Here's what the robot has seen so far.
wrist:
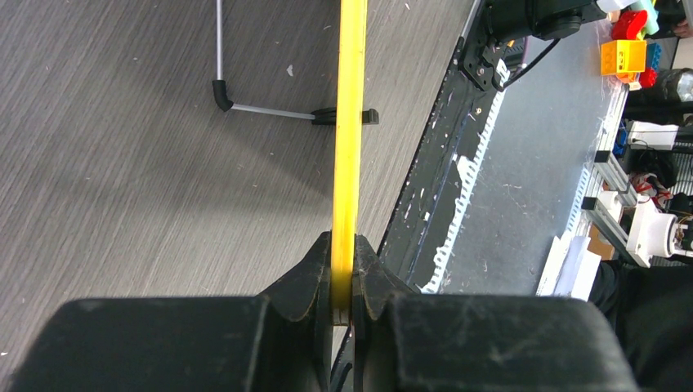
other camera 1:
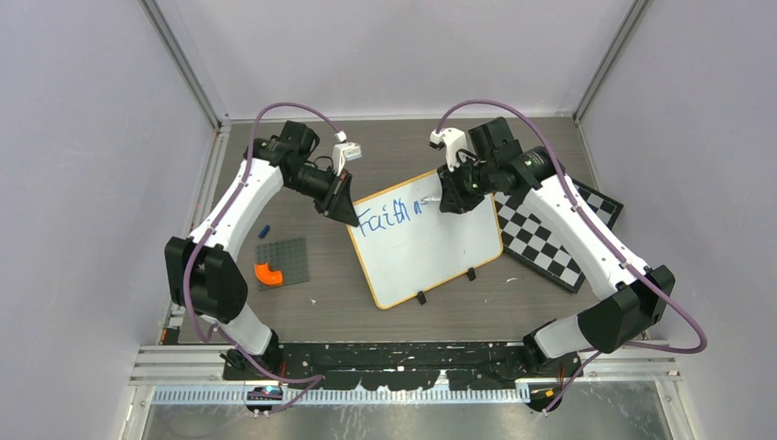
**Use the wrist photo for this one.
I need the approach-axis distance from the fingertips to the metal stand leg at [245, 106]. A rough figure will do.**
19 centimetres

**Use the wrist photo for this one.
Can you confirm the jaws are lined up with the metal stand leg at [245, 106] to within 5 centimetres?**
no

